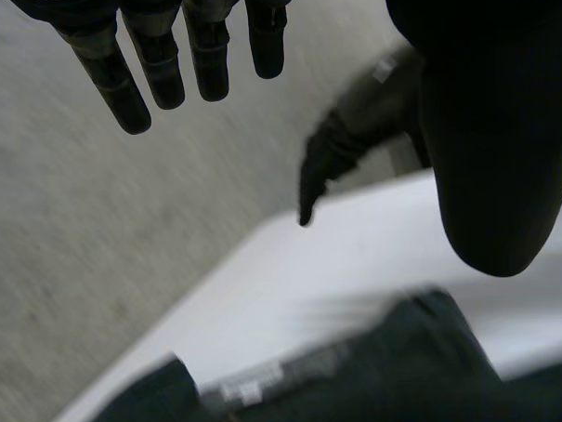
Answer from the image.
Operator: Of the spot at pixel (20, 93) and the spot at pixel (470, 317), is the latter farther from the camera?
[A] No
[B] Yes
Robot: A
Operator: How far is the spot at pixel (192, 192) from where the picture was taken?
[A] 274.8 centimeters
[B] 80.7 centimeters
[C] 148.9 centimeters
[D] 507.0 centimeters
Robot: B
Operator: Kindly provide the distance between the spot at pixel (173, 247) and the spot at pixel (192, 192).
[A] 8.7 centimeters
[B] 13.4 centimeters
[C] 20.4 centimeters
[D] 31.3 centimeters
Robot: B
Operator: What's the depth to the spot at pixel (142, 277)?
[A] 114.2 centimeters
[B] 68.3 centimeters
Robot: B
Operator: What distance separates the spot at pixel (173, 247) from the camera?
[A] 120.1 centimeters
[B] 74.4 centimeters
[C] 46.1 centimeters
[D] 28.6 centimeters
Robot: B
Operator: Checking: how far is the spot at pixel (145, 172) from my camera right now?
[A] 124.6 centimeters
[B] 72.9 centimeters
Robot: B
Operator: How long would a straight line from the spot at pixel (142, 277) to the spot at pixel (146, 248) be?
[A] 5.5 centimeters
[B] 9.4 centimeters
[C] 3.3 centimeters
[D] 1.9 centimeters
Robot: A
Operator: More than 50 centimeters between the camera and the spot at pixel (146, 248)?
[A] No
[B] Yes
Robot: B
